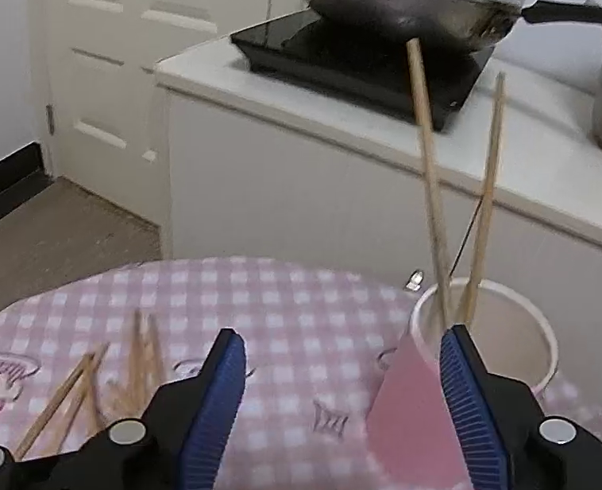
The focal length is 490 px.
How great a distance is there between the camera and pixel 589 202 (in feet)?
1.416

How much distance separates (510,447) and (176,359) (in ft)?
0.911

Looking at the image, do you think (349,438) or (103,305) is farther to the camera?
(103,305)

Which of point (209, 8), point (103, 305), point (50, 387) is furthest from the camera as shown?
point (209, 8)

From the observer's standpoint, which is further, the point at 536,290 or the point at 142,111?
the point at 142,111

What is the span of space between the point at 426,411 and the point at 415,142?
0.312 m

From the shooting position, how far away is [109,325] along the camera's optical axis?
335mm

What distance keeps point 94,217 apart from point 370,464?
4.632 ft

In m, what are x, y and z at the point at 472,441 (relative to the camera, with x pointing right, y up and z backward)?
(0.034, -0.040, -0.090)

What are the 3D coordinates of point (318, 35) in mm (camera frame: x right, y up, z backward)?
(18, 260, -575)

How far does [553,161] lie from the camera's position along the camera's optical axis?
0.491m

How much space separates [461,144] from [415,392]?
1.089ft

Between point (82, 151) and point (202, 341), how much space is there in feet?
4.479

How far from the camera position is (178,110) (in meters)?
0.552

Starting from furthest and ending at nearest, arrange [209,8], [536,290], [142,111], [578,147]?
[142,111]
[209,8]
[578,147]
[536,290]

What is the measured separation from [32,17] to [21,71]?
196 millimetres

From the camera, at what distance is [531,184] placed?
1.445 feet

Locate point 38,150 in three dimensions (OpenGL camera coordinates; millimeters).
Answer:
(-953, 321, -1569)

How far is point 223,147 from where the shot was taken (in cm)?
55.0

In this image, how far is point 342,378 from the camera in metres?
0.326

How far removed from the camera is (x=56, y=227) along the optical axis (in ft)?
4.648

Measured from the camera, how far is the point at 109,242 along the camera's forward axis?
1406mm

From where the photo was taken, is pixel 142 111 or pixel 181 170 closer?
pixel 181 170
